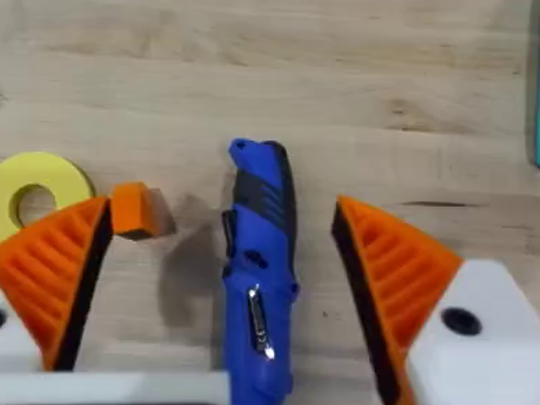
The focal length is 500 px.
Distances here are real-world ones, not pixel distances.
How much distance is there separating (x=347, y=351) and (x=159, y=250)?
0.163 m

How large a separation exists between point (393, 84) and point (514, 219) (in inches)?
5.62

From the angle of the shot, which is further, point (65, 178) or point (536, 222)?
point (536, 222)

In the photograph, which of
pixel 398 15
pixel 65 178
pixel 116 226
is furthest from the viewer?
pixel 398 15

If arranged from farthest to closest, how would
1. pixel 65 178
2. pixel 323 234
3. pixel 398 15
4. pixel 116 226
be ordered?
pixel 398 15 > pixel 323 234 > pixel 65 178 > pixel 116 226

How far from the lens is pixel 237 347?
349mm

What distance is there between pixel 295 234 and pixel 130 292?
13.5 centimetres

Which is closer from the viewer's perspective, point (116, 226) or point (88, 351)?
point (116, 226)

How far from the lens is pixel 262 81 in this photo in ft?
1.368

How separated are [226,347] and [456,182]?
224 mm

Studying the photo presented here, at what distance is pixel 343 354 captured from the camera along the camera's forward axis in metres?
0.396

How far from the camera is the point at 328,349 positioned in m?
0.395

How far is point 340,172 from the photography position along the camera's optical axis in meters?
0.414

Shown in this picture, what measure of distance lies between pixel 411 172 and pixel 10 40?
0.350 m

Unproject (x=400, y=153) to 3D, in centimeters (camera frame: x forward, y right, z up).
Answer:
(42.1, 10.4, 4.0)

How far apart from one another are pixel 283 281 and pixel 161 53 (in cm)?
21.3

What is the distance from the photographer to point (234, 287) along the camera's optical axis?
356 mm

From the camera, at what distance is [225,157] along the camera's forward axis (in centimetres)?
40.5

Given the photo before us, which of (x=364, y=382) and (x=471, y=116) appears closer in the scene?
(x=364, y=382)

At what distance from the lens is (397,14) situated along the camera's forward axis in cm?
43.7

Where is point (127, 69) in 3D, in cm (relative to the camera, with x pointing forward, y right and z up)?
(40.6, -11.9, 11.1)

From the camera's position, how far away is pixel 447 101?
43.2 centimetres

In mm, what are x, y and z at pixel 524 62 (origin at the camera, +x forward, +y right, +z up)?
(443, 210, 117)
